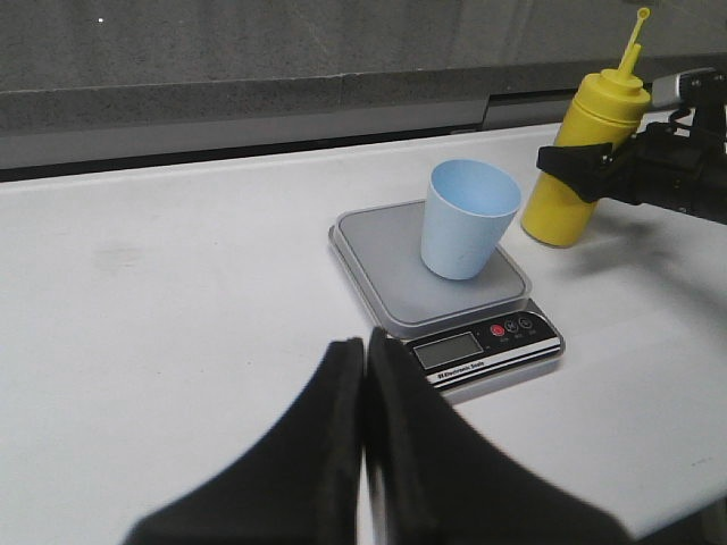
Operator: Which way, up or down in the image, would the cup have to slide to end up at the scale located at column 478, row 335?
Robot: down
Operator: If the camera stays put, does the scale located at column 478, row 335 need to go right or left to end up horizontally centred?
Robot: left
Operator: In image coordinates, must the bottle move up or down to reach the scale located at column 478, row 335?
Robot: down
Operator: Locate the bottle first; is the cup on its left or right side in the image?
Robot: left
